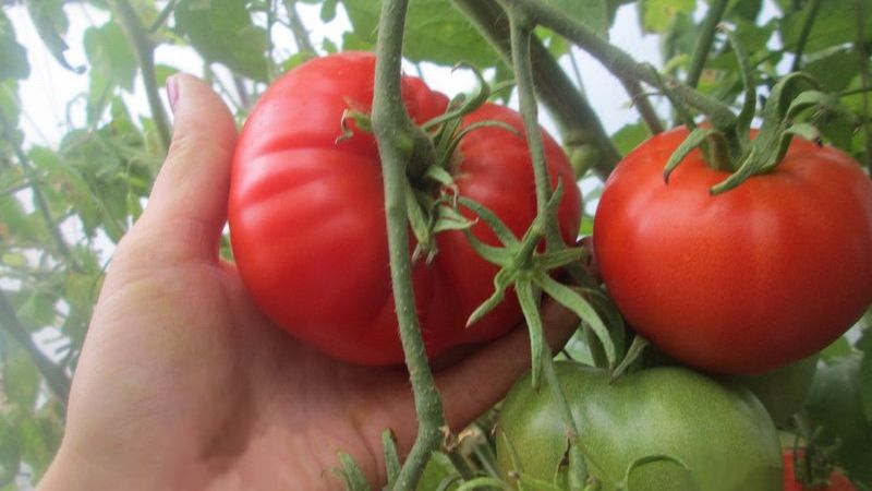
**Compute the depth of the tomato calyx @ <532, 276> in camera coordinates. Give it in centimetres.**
Maybe 41.1 centimetres.

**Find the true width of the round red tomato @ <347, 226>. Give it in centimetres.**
11.5 centimetres, roughly.

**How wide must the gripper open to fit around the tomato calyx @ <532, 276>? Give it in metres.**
I'd put it at 0.040 metres.

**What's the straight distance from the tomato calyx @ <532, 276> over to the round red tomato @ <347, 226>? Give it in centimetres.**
About 7.8 centimetres.

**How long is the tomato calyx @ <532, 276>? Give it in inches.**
Maybe 2.5 inches.

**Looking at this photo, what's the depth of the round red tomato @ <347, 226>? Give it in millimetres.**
Close to 462 millimetres.

